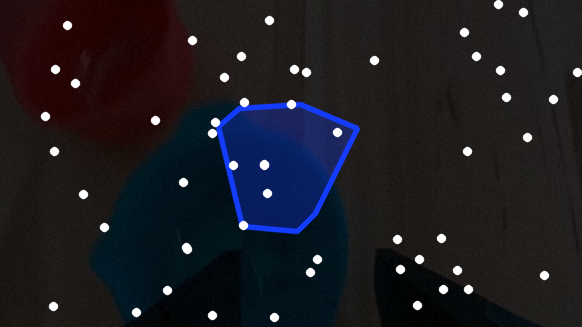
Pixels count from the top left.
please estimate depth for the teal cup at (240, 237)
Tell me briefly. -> The camera is 138 millimetres from the teal cup at (240, 237).
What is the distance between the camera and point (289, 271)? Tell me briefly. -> Close to 132 millimetres.
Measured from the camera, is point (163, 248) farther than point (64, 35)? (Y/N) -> N.
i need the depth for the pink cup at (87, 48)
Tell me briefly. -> 163 millimetres, roughly.
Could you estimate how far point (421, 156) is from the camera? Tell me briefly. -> Estimated at 147 millimetres.
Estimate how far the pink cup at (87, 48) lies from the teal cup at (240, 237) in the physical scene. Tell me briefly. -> 95 millimetres or so.
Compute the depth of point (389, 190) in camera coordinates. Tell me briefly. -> Approximately 145 millimetres.
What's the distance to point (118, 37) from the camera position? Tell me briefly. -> The depth is 166 millimetres.
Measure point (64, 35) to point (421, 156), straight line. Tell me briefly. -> approx 135 millimetres
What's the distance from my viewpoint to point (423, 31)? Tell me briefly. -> Its depth is about 161 millimetres.
